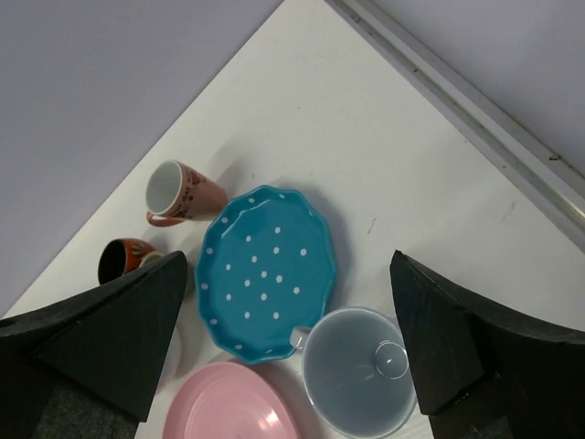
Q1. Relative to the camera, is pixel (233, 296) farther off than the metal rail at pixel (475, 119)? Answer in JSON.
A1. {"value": true}

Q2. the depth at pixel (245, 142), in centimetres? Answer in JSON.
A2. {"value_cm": 49.2}

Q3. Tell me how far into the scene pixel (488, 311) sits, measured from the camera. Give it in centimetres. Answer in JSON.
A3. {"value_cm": 8.5}

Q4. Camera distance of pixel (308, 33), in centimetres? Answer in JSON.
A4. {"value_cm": 47.7}

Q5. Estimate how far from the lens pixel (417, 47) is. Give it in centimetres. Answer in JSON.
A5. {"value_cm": 40.3}

